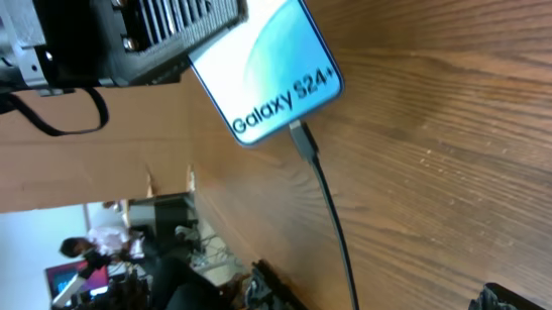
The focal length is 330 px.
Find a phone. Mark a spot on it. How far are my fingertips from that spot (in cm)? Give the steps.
Where the fingertips would meet: at (319, 300), depth: about 9.5 cm
Phone: at (265, 69), depth: about 18.0 cm
Ahead = object depth - fingertip depth = 18.0 - 9.5 = 8.5 cm
Right of the fingertips: about -3.0 cm
Down from the fingertips: about -9.6 cm
Distance = sqrt(ahead^2 + right^2 + down^2) = sqrt(8.5^2 + (-3.0)^2 + (-9.6)^2) = 13.2 cm
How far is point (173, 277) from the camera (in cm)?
199.5
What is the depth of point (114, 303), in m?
0.077
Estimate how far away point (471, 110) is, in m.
0.257
